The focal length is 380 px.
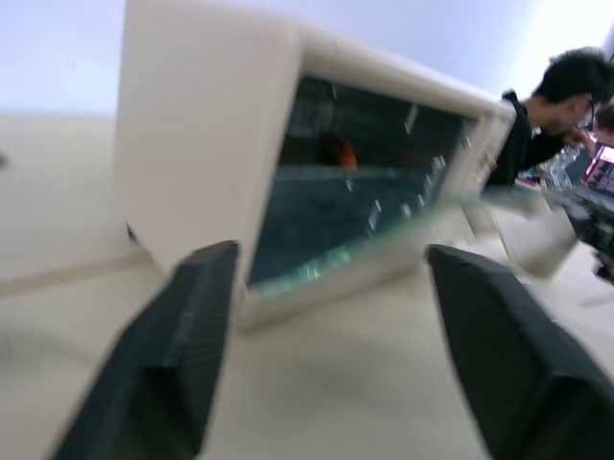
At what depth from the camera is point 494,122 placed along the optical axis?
32.8 cm

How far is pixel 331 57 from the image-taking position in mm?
174

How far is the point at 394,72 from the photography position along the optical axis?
20.3 cm

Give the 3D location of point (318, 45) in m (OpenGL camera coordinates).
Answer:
(0.005, 0.082, -0.166)

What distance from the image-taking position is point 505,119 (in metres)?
0.336

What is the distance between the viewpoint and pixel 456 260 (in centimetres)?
8.9

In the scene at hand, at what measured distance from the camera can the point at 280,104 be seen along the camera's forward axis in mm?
171

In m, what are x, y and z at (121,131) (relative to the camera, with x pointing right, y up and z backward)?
(-0.142, 0.076, -0.287)

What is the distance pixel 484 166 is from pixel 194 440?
1.158ft

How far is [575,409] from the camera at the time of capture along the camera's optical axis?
63 mm

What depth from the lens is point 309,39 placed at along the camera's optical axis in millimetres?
163

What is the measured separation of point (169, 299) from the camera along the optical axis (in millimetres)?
70

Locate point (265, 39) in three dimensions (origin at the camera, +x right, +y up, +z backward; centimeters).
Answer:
(-1.9, 8.5, -16.7)

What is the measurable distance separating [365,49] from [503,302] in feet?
0.512
